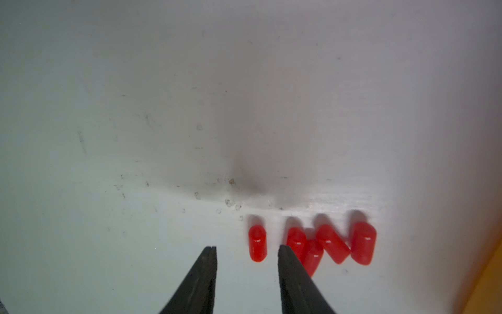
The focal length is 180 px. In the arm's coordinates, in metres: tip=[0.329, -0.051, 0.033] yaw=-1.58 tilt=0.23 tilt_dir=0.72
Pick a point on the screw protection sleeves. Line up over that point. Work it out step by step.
Screw protection sleeves: pixel (257, 246)
Where the gripper would land: (253, 228)
Gap right in the picture ~ 0.003 m
Gap up in the picture ~ -0.011 m
Picture right, in the arm's axes = (cos(yaw), sin(yaw)) = (cos(-1.58), sin(-1.58)) = (-0.009, -1.000)
Picture up, in the arm's axes = (-sin(yaw), cos(yaw)) = (1.000, -0.009)
Move = gap right * picture right + gap up * picture up = 0.003 * (-0.009, -1.000) + (-0.011) * (1.000, -0.009) = (-0.011, -0.003) m
Goal = tip + move = (0.329, -0.051) + (-0.011, -0.003) = (0.318, -0.054) m
Distance to move = sqrt((-0.011)**2 + (-0.003)**2) = 0.011 m
Lined up already (within 0.02 m)? 0.011 < 0.02, so yes
